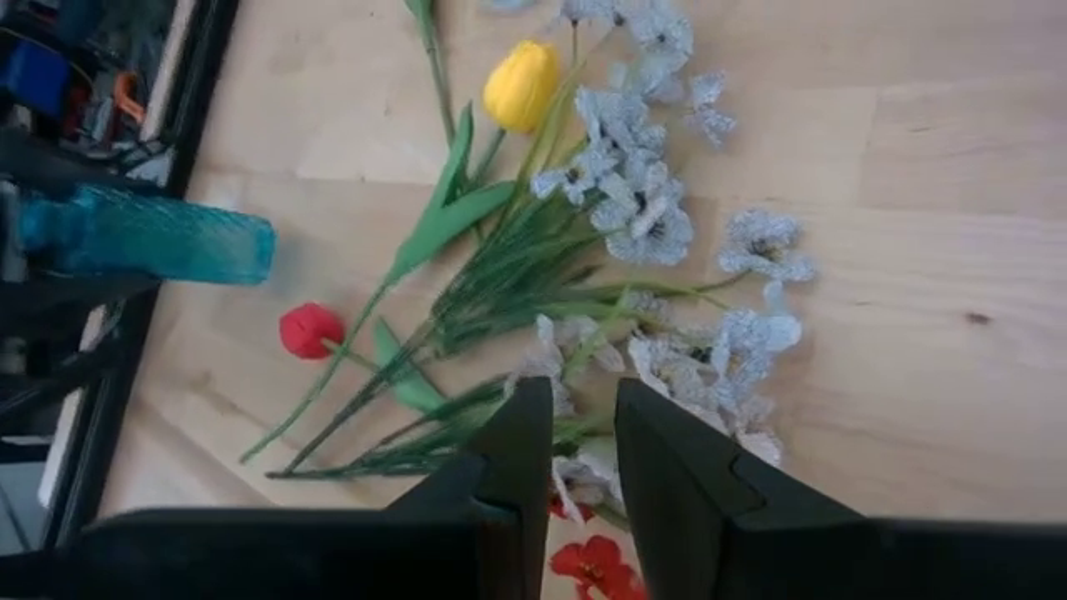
Input: To reach the blue vase, does the yellow bud need to go left or right, judging by the image?
Output: left
Input: Considering the gripper fingers open to 2.5 in, is the red flower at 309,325 narrow enough to fit between them? Answer yes or no.
Output: yes
Input: In the robot's view, is the yellow bud wider than 0.7 in? Answer yes or no.
Output: yes
Input: Which 3D move takes the blue vase at 109,232 to the red flower at 309,325, stated as camera left/right, up/down and forward/back distances? I need it in inches.
Output: right: 4.2 in; down: 2.2 in; forward: 1.1 in
Input: To drag the yellow bud across to the blue vase, does it go up or down in the image?
Output: down
